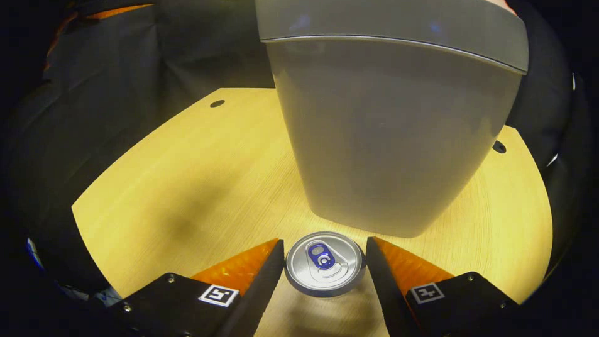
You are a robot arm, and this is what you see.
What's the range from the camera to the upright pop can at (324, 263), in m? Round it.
0.13 metres
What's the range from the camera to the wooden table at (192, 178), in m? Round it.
0.35 metres
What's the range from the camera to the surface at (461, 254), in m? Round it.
0.17 metres
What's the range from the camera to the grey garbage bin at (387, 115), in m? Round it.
0.11 metres
